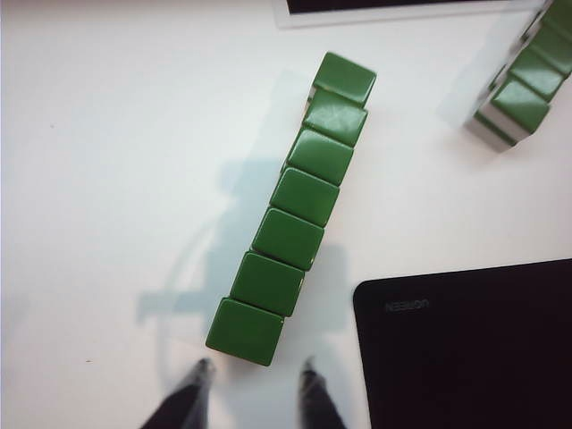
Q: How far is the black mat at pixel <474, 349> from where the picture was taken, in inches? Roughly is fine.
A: Looks like 13 in.
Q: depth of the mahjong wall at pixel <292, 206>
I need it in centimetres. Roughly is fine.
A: Approximately 28 cm.
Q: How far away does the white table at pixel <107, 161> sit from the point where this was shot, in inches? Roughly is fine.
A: Roughly 12 in.
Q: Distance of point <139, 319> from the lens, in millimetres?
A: It's 293 mm away.
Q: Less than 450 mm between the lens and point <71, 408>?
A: yes
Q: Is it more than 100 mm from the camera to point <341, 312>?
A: yes
